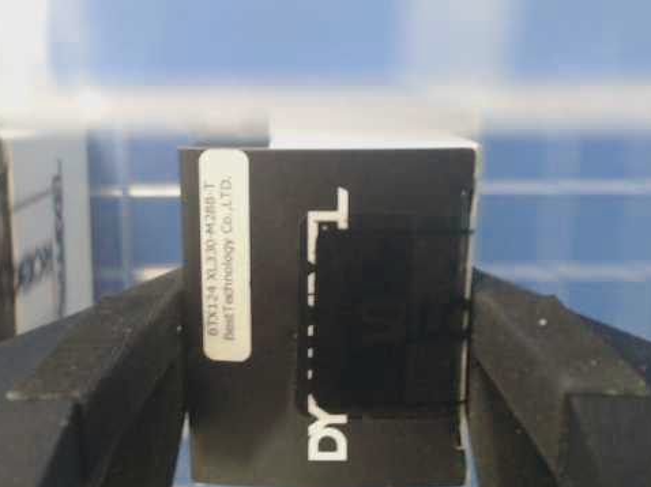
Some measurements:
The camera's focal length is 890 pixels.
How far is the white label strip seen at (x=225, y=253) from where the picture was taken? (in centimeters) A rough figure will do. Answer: 14 cm
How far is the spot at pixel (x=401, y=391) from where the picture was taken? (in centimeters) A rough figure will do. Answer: 14 cm
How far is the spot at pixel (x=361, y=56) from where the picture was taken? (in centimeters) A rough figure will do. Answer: 22 cm
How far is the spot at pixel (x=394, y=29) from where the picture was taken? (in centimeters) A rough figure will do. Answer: 22 cm
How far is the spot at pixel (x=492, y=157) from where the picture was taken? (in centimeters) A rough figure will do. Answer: 22 cm
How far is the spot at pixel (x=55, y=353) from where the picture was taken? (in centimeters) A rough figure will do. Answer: 10 cm
